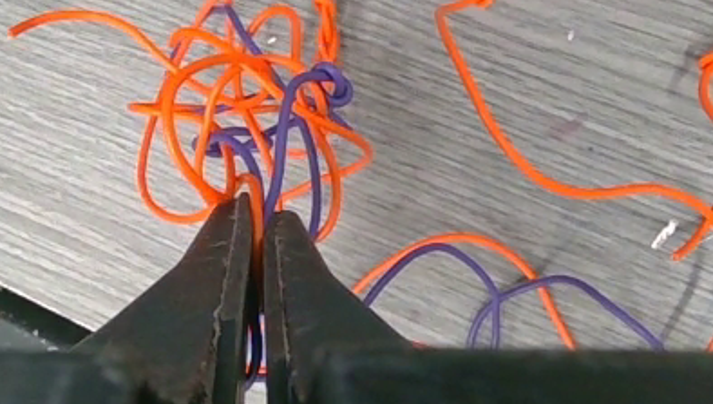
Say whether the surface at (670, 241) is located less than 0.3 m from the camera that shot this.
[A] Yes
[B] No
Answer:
A
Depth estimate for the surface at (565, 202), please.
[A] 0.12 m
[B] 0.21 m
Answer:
B
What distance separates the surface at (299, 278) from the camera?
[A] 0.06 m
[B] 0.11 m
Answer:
B
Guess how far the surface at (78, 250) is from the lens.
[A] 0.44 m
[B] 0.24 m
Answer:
B
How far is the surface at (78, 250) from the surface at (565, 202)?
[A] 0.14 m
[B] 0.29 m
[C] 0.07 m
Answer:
A
